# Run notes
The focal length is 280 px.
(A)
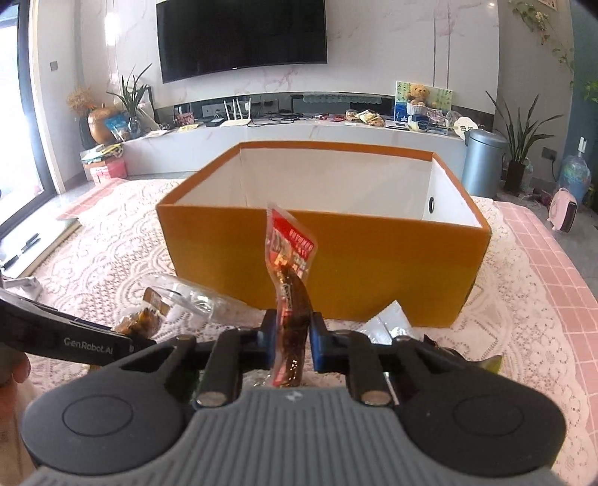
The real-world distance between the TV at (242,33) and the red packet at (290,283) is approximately 1.88 m.
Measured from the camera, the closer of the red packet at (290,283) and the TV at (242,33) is the red packet.
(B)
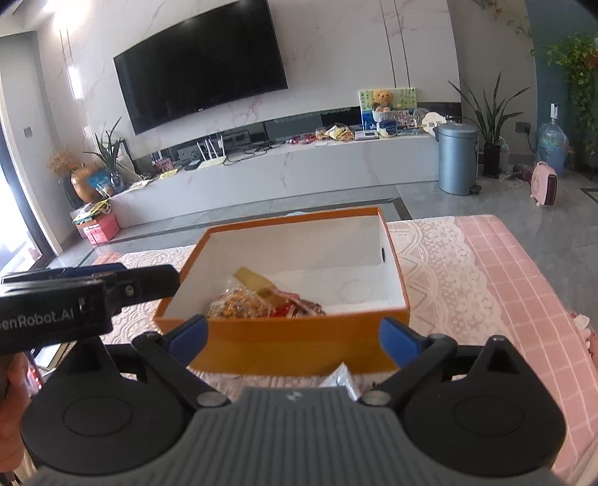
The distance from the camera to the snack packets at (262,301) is 0.40 m.
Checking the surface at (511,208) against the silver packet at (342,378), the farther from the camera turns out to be the surface at (511,208).
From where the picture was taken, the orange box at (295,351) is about 0.30 m away.
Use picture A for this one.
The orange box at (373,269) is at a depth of 0.22 m.
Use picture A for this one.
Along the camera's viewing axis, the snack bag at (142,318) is 0.19 m out.
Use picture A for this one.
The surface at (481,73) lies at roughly 1.24 m from the camera.
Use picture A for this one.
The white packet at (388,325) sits 0.22 m from the camera.
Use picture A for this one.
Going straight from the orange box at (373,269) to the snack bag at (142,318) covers 0.19 m.
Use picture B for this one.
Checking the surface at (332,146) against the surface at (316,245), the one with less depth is the surface at (316,245).
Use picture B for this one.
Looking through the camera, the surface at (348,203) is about 1.57 m away.
